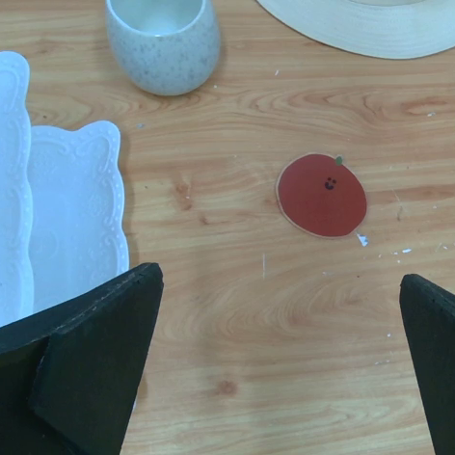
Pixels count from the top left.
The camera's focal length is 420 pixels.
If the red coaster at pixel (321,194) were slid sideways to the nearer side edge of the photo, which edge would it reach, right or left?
right

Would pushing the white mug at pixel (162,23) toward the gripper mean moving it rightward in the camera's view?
yes

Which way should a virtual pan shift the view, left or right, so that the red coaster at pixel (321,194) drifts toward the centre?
right

